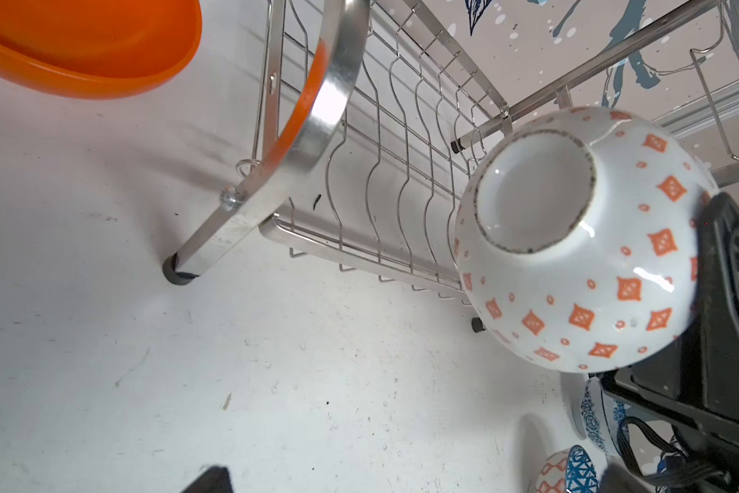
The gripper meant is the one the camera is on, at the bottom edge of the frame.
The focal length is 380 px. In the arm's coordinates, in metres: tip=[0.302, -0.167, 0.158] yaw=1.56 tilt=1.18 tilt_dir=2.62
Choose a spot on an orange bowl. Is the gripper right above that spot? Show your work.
Orange bowl: at (75, 17)
Spot straight below the gripper: (173, 481)
Gap right in the image ≈ -0.102 m
Gap up in the image ≈ 0.185 m
Image right, in the arm's axes = (cos(yaw), sin(yaw)) = (cos(1.56), sin(1.56)) = (0.011, 1.000)
Image up, in the arm's axes = (-sin(yaw), cos(yaw)) = (-1.000, 0.011)
Move = gap right × image right + gap up × image up = -0.102 × (0.011, 1.000) + 0.185 × (-1.000, 0.011) = (-0.186, -0.100) m
New position = tip + move = (0.302, -0.167) + (-0.186, -0.100) = (0.116, -0.267) m
Length of the move = √((-0.186)² + (-0.100)²) = 0.211 m
Lined up (within 0.02 m)? 0.211 ≥ 0.02, so no
